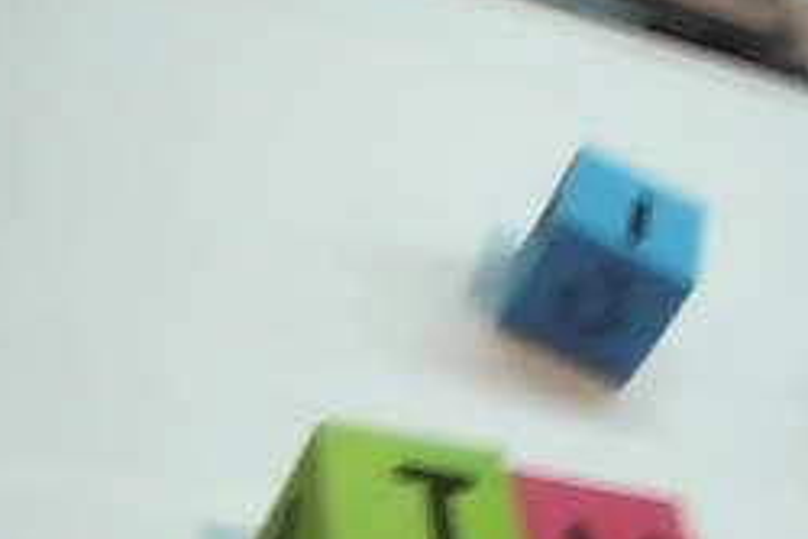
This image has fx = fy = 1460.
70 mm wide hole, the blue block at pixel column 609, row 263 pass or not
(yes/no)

yes

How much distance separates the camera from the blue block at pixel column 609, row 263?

18.6 in

